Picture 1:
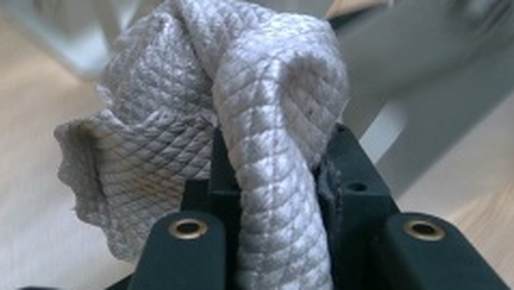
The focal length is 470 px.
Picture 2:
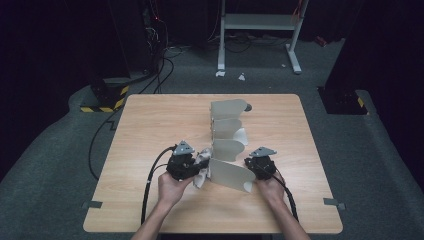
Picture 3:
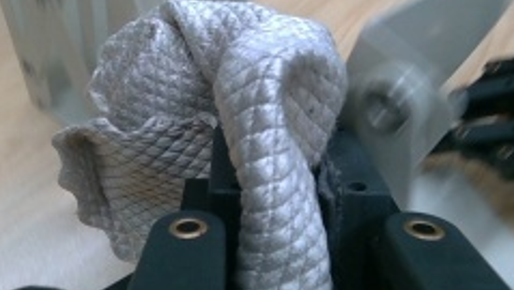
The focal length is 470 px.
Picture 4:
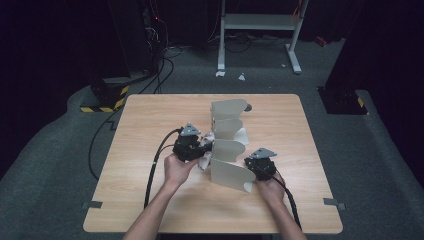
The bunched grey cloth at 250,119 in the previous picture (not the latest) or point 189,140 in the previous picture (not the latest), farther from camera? point 189,140 in the previous picture (not the latest)
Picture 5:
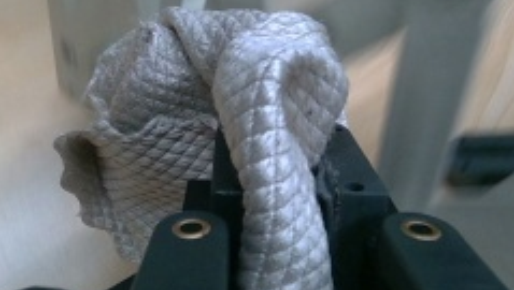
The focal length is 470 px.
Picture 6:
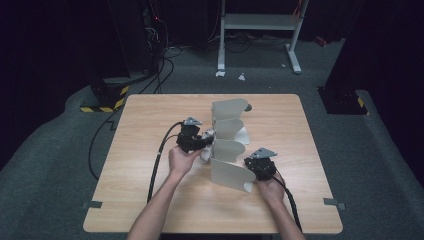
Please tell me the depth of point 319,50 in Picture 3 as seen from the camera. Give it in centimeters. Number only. 8.9
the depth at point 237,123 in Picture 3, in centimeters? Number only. 8.1
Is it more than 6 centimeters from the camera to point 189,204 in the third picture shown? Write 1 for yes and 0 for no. 1
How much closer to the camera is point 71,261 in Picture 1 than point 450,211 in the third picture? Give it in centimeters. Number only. 7.7
